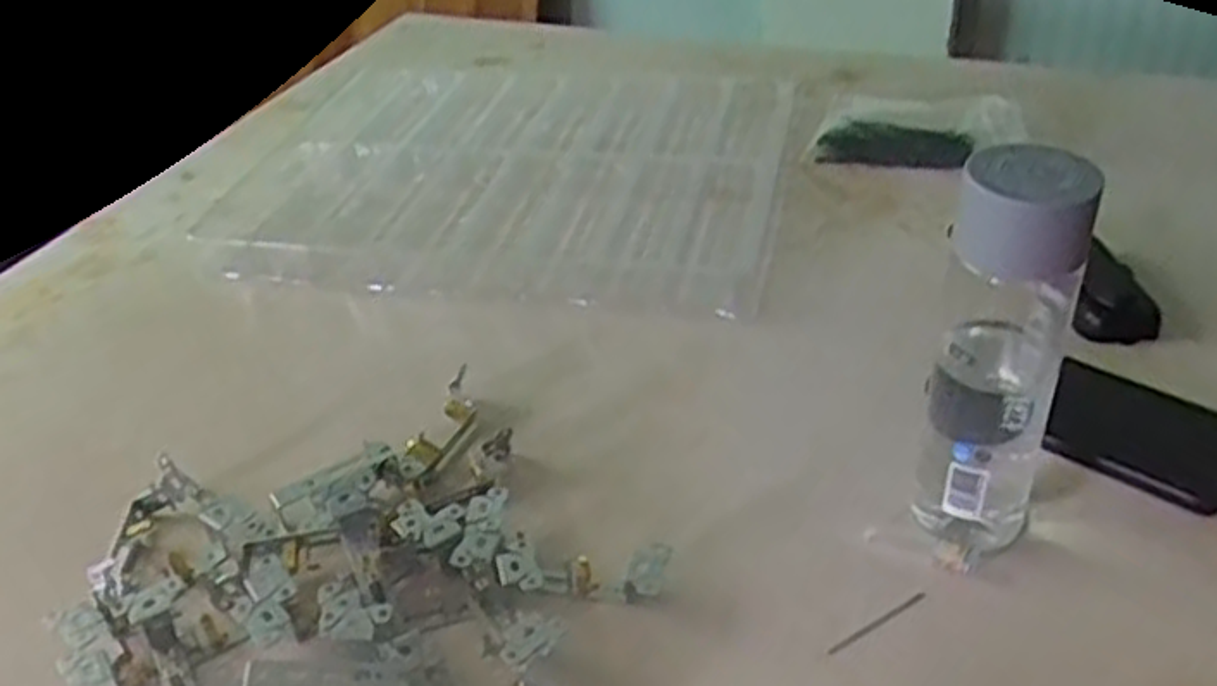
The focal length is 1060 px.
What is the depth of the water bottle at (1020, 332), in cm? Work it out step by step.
Edge pixels: (1042, 144), (958, 571)
Actual size ≈ 20.1 cm
Apparent size = sqrt((1042 - 958)^2 + (571 - 144)^2) = 435 px
Depth = focal length * actual size / apparent size = 1060 * 20.1 / 435 = 49.0 cm
